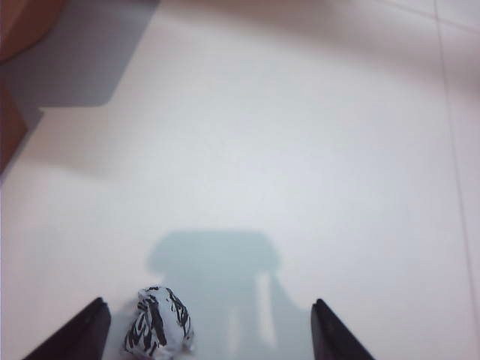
Q1. My fingers vs the paper ball seen at [158, 323]: how far apart, left to right, in centimeters?
A1. 4.1 cm left

Q2. Tell me how far into the scene the paper ball seen at [158, 323] sits, measured from the camera. Answer in centimeters.
A2. 19.3 cm

Q3. Up or down, and how much, to bring the fingers in line with the paper ball seen at [158, 323] in the wrist camera picture, in centimeters?
A3. 8.9 cm down

